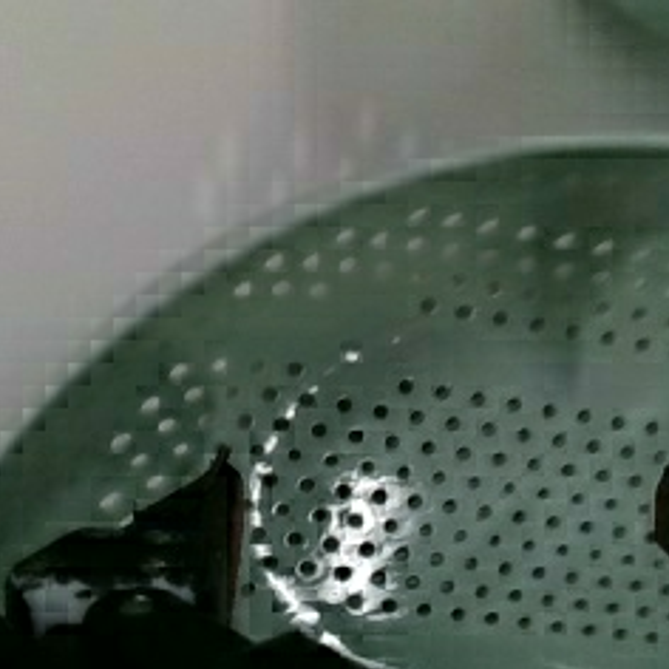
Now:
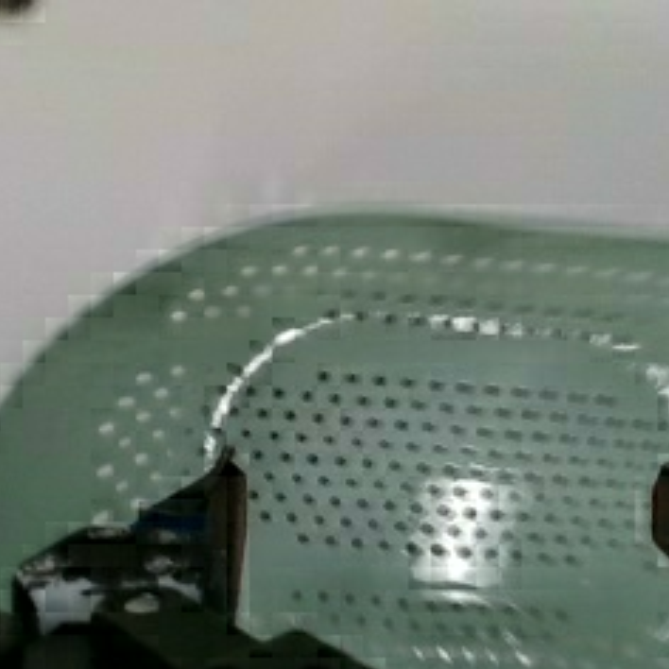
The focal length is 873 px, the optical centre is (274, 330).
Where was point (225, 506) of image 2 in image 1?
on the gripper
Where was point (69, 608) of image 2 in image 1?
on the gripper
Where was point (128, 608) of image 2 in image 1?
on the gripper
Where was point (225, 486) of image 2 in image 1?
on the gripper
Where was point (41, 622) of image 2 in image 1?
on the gripper
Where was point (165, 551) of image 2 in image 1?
on the gripper
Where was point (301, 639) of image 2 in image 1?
on the gripper
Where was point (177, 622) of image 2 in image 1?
on the gripper
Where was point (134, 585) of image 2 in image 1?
on the gripper
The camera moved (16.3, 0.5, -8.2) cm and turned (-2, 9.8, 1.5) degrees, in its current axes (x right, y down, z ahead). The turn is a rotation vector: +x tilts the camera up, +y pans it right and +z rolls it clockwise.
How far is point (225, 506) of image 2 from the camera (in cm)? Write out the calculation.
Match in image 1: it moves with the camera, so can't triangulate
Depth by eye ≈ 13.7 cm
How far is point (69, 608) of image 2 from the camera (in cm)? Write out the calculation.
Match in image 1: it moves with the camera, so can't triangulate
Depth by eye ≈ 10.5 cm
